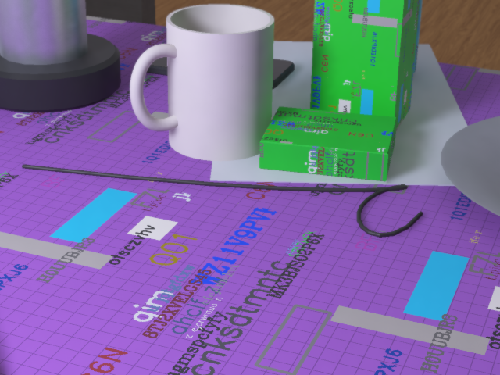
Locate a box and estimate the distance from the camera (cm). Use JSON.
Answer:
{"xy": [329, 144], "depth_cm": 75.8}

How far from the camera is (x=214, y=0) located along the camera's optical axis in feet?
13.629

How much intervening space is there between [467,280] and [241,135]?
0.745ft

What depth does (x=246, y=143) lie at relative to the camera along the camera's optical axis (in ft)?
2.569

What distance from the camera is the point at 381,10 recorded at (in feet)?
2.593

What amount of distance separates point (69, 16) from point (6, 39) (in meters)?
0.058

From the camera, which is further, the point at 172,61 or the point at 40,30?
the point at 40,30

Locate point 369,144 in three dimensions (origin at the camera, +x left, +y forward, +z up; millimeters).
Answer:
(-89, 759, 32)

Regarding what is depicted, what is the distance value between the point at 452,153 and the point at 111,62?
31.5 centimetres

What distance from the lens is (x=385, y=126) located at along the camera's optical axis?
2.598ft

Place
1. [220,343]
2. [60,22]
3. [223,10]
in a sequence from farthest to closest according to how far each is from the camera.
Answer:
1. [60,22]
2. [223,10]
3. [220,343]

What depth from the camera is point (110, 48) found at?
3.019ft

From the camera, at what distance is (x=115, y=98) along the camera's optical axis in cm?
90.4

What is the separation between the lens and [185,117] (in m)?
0.777

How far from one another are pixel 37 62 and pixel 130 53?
0.524ft

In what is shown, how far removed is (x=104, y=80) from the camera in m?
0.888

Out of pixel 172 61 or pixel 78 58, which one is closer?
pixel 172 61

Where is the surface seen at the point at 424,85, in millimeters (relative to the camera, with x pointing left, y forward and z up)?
(-162, 945, 95)
